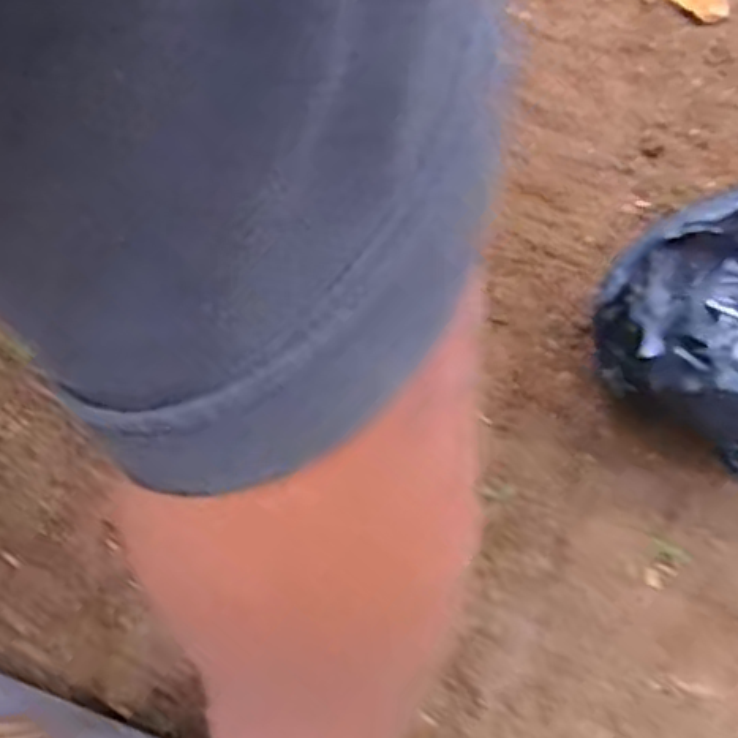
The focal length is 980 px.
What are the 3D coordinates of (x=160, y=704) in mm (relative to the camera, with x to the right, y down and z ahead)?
(-89, 143, 417)

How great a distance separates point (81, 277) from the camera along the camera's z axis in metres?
0.142

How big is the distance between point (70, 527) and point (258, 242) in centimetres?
34.4

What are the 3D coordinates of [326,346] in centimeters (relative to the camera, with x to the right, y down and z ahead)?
(-0.6, -0.3, 15.1)

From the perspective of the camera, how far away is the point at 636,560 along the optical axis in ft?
1.400

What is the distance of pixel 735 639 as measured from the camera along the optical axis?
1.339ft

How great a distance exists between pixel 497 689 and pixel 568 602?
49 millimetres

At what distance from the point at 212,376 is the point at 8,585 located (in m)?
0.334

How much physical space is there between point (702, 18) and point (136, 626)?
0.446 meters

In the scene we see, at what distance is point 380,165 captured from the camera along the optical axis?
13.8cm

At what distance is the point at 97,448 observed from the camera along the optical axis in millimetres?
471

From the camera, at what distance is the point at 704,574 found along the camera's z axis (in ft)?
1.383

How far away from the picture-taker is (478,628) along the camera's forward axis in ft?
1.367

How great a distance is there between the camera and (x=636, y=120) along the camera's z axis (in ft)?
1.759

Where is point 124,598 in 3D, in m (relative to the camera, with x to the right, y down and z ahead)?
(-0.108, 0.101, 0.432)

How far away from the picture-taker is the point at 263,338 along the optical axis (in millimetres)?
146

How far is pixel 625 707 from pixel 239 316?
1.048 ft

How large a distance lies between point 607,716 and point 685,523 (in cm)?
9.3
